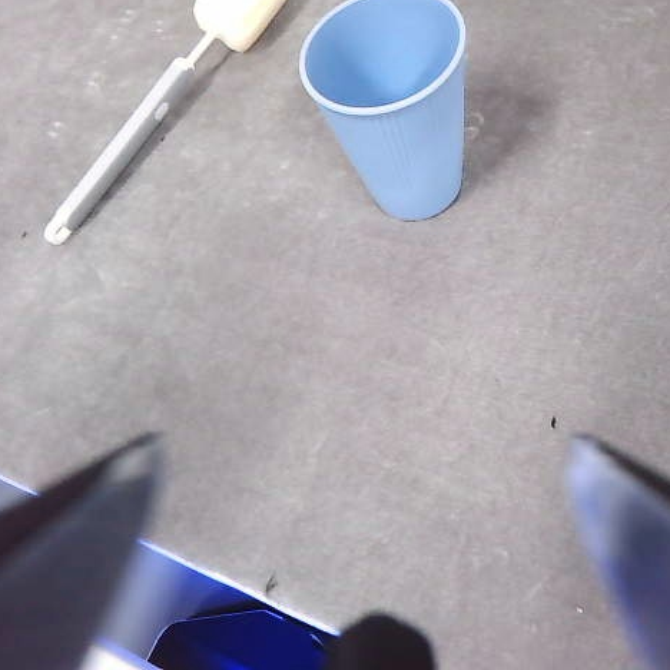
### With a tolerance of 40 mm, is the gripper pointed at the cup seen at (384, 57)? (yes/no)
No

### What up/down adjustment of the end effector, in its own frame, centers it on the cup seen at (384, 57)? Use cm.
up 8.0

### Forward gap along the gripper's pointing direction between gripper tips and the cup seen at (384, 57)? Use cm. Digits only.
27.5

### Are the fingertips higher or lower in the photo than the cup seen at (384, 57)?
Lower

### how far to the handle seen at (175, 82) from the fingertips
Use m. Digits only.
0.431

